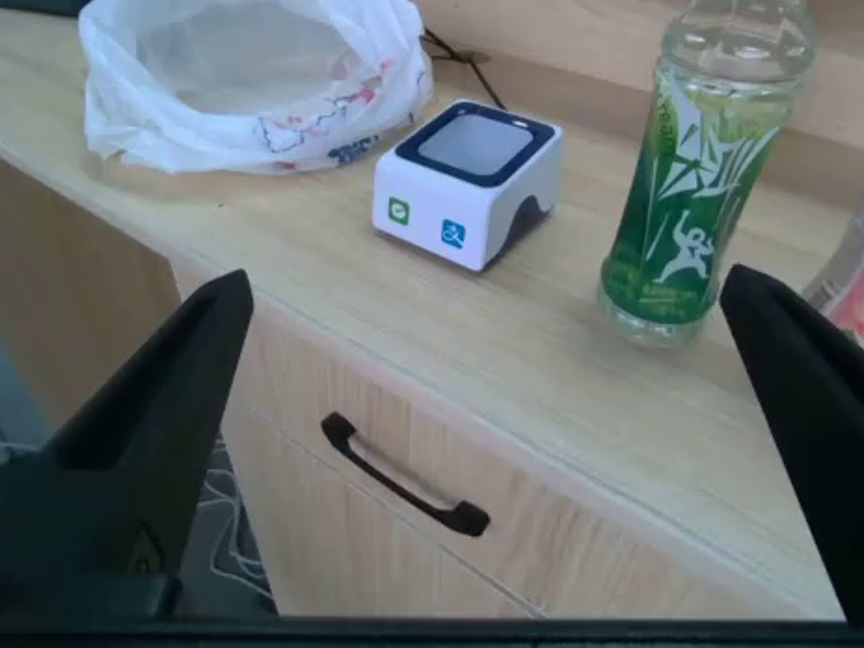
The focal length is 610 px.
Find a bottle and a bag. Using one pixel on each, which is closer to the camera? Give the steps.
Bottle: pixel (736, 60), depth ≈ 26.9 cm
Bag: pixel (259, 73), depth ≈ 69.1 cm
Comparison: 26.9 < 69.1
Closer: bottle
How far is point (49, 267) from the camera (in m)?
1.169
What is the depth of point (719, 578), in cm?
28.1
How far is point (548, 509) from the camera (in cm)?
33.2
